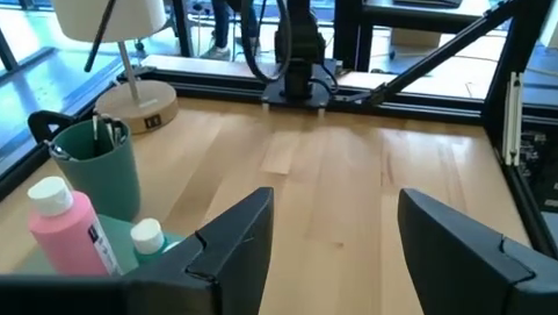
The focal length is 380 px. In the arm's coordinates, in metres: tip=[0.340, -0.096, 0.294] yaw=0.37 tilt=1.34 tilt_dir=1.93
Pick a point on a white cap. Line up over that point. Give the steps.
White cap: at (50, 194)
Spot straight below the gripper: below the image
Gap right in the image ≈ -0.208 m
Gap up in the image ≈ 0.147 m
Image right, in the arm's axes = (cos(yaw), sin(yaw)) = (cos(0.37), sin(0.37)) = (0.932, 0.362)
Image up, in the arm's axes = (-sin(yaw), cos(yaw)) = (-0.362, 0.932)
Move = gap right * image right + gap up * image up = -0.208 * (0.932, 0.362) + 0.147 * (-0.362, 0.932) = (-0.247, 0.062) m
Target = tip + move = (0.340, -0.096) + (-0.247, 0.062) = (0.093, -0.034) m
Length of the move = sqrt((-0.247)^2 + 0.062^2) = 0.255 m
Lined up to begin with (within 0.02 m)? 0.255 >= 0.02, so no
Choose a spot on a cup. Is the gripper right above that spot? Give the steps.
Cup: at (100, 174)
Spot straight below the gripper: below the image
Gap right in the image ≈ -0.226 m
Gap up in the image ≈ 0.246 m
Image right, in the arm's axes = (cos(yaw), sin(yaw)) = (cos(0.37), sin(0.37)) = (0.932, 0.362)
Image up, in the arm's axes = (-sin(yaw), cos(yaw)) = (-0.362, 0.932)
Move = gap right * image right + gap up * image up = -0.226 * (0.932, 0.362) + 0.246 * (-0.362, 0.932) = (-0.300, 0.147) m
Target = tip + move = (0.340, -0.096) + (-0.300, 0.147) = (0.040, 0.051) m
Length of the move = sqrt((-0.300)^2 + 0.147^2) = 0.334 m
Lined up (within 0.02 m)? 0.334 >= 0.02, so no
